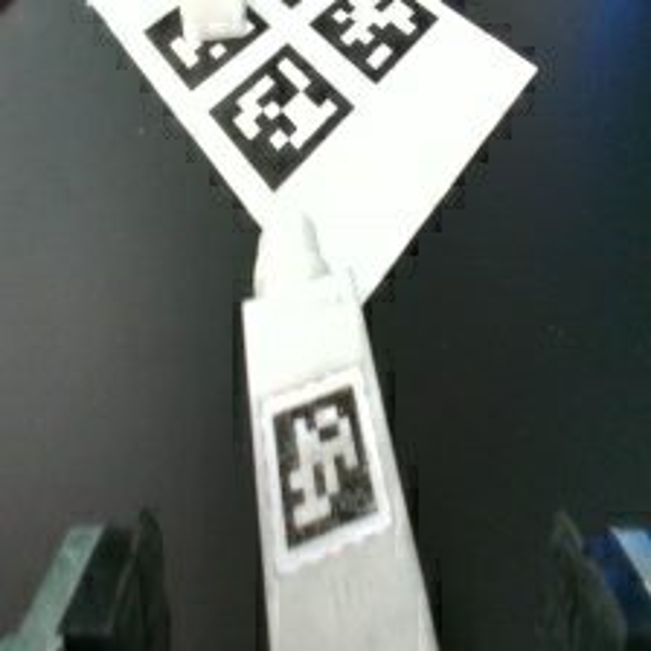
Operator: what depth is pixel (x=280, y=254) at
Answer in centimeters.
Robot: Measured from the camera, pixel (x=280, y=254) is 13.2 cm away.
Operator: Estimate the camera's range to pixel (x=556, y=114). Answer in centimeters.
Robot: Seen from the camera, pixel (x=556, y=114) lies at a depth of 20.1 cm.
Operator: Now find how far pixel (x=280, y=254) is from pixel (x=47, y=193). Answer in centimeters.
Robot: Pixel (x=47, y=193) and pixel (x=280, y=254) sit about 11.8 cm from each other.
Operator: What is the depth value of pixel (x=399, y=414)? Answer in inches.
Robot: Looking through the camera, pixel (x=399, y=414) is about 5.6 in away.
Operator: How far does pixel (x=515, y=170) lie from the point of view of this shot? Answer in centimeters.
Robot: The camera sees pixel (x=515, y=170) at a depth of 18.6 cm.
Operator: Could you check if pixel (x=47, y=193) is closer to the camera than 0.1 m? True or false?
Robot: False
